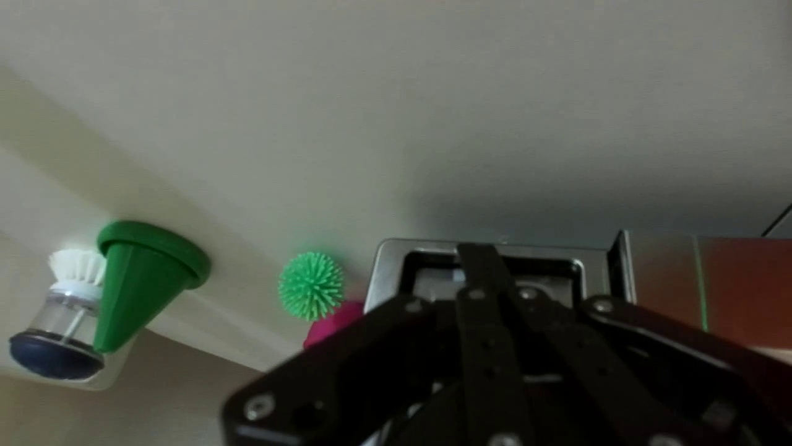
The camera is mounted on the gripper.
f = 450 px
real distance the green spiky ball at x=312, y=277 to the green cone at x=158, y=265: 0.105 m.
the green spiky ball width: 0.036 m.
